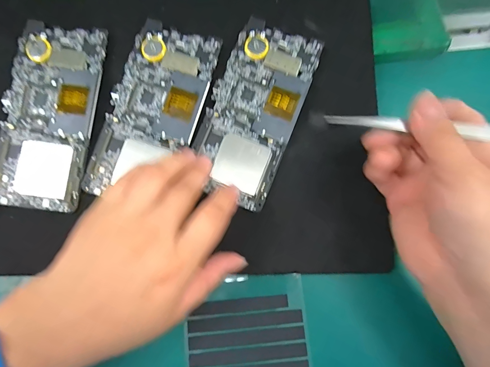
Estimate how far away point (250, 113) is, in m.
0.25
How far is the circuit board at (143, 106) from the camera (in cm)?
25.3
